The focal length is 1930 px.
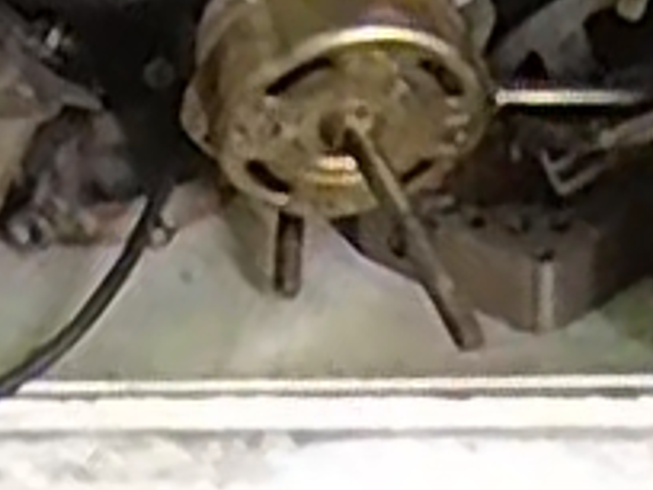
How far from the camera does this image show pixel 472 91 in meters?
0.51

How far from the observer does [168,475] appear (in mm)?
526

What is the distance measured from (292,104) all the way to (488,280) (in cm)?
7.0

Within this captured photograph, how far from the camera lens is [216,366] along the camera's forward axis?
1.692 ft

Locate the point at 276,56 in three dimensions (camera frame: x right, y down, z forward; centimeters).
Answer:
(-1.2, -4.7, 49.1)

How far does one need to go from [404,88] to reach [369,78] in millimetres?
12

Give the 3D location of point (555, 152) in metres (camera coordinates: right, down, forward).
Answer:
(0.065, -0.026, 0.547)

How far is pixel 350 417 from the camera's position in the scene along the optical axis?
517 millimetres

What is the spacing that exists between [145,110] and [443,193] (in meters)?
0.10

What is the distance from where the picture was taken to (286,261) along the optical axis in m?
0.54

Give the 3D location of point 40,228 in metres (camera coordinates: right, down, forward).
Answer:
(-0.084, -0.005, 0.569)

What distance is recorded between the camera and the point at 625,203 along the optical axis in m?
0.55

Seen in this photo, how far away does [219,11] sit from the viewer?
50.1cm

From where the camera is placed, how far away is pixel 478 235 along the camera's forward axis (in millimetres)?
528

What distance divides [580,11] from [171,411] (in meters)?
0.18

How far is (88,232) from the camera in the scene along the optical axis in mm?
570
